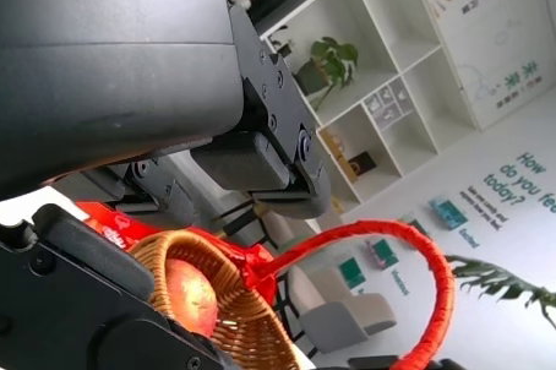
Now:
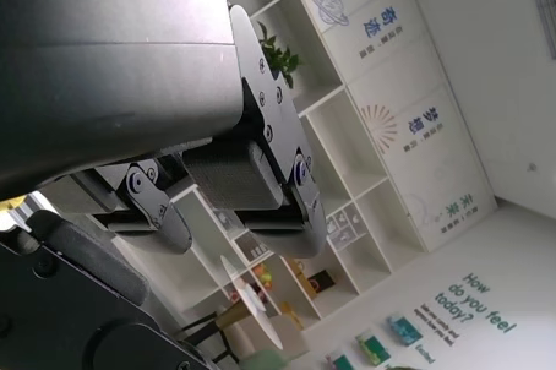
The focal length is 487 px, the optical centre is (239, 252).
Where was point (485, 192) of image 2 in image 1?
[552, 59]
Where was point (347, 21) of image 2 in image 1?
out of view
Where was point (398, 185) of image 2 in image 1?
[452, 54]
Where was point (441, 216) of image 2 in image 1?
[498, 88]
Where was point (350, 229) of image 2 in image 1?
[395, 107]
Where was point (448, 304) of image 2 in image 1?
[498, 186]
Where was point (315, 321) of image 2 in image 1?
[355, 205]
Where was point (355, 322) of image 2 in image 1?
[397, 206]
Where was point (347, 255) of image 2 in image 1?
[390, 135]
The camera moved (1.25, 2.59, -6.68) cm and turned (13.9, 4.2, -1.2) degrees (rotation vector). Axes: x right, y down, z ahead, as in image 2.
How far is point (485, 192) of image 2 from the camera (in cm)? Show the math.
Same point in image 1: (552, 59)
Lens distortion: small
With the camera's turn undone = (552, 59) rotated by (-13.9, -4.2, 1.2) degrees = (490, 196)
Shift in x = 490 - 485 = 5 px, too small to triangulate
Depth ~ 404.0 cm
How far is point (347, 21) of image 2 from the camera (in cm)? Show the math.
Same point in image 1: out of view, so can't triangulate
Depth ~ 344.5 cm
